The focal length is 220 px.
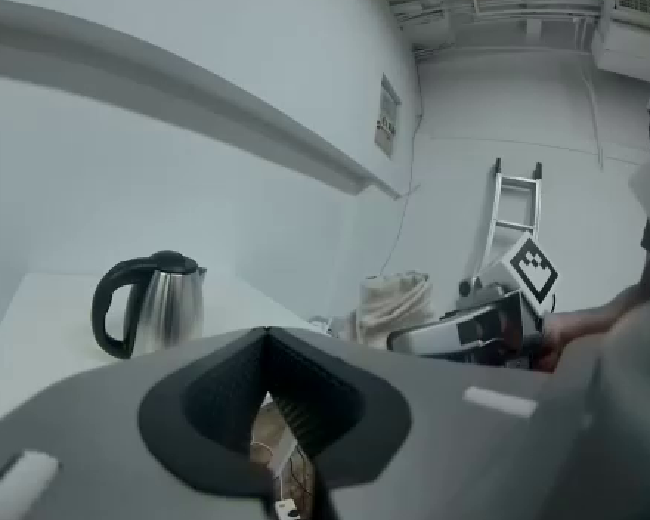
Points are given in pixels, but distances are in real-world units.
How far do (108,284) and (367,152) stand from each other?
4.481 feet

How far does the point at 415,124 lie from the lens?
6.266ft

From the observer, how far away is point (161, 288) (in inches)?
11.35

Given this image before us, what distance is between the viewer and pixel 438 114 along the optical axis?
1820 millimetres

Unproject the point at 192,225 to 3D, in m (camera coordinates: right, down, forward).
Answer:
(-0.479, -0.117, 0.708)

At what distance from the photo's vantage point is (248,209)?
0.890 metres

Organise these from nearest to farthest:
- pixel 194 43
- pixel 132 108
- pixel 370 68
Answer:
pixel 194 43, pixel 132 108, pixel 370 68

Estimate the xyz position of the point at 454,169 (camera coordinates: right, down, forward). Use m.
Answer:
(1.185, -0.757, 1.820)

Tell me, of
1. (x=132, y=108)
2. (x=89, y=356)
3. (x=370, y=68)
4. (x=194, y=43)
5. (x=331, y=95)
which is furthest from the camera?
(x=370, y=68)

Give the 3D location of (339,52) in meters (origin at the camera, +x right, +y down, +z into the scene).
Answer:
(0.125, -1.005, 0.828)

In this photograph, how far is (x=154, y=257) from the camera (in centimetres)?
29.3

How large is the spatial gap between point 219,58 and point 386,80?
133.1 centimetres

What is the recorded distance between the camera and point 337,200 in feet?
4.657

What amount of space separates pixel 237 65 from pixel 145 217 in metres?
0.582

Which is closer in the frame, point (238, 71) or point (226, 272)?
point (238, 71)

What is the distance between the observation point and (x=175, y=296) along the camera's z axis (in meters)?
0.302

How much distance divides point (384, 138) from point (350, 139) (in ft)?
1.839

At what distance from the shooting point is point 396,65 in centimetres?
137.1

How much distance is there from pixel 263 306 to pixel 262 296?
0.084 meters

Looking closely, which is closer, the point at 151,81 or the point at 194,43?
the point at 194,43

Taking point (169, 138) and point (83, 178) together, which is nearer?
point (83, 178)

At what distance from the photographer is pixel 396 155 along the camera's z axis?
1675 mm

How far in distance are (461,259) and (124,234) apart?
223.4 centimetres
